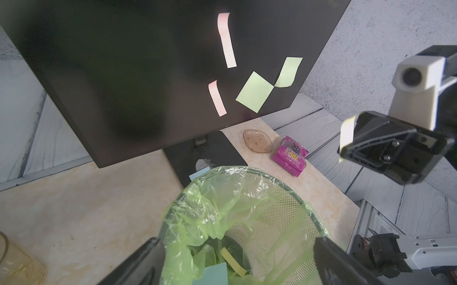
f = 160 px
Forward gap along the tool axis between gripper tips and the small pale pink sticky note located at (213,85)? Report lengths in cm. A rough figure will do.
27 centimeters.
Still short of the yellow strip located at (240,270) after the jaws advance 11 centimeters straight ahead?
Yes.
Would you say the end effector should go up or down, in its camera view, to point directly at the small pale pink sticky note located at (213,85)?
Up.
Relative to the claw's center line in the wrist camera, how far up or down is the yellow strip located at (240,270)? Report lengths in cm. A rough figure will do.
33 centimeters down.
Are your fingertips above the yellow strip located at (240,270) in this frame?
Yes.
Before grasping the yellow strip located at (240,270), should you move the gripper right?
Yes.
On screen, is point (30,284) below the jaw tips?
Yes.
